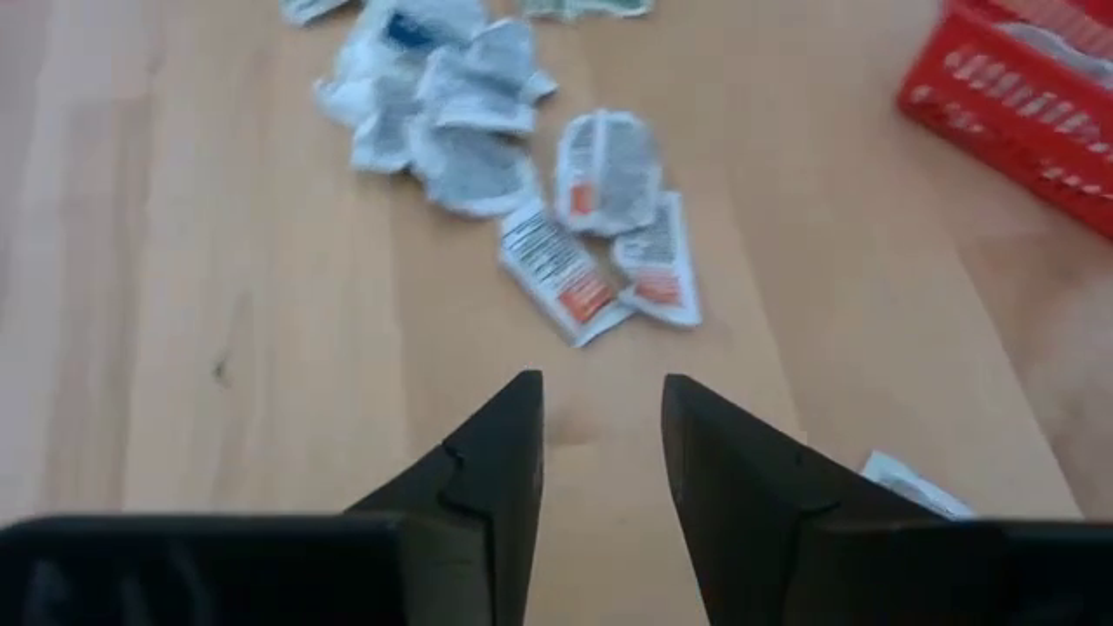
**How wide does the hand have to open to take the adhesive-bandage packet at [609, 164] (cm)?**
4.3 cm

**If you measured the white printed packet at [546, 259] with a tape, what would you get along its longest side (cm)?**
5.9 cm

**Could you work out the distance between the adhesive-bandage packet at [609, 164] and the red basket at [986, 93] (cm)?**
15.9 cm

